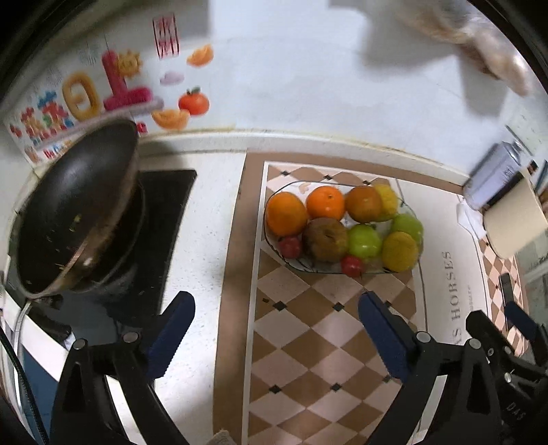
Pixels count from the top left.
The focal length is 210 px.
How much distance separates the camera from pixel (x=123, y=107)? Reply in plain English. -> 11.6 in or so.
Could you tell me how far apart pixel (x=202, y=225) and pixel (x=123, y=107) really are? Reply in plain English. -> My estimate is 12.7 in.
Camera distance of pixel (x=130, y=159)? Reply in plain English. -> Close to 7.6 in.
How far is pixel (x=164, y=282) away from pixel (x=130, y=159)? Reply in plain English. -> My estimate is 7.2 in.
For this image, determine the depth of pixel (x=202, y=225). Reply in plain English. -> Maybe 13.1 in.
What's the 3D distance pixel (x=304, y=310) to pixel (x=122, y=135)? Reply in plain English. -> Just about 15.2 in.
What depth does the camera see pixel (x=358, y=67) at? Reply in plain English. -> 9.6 in or so.
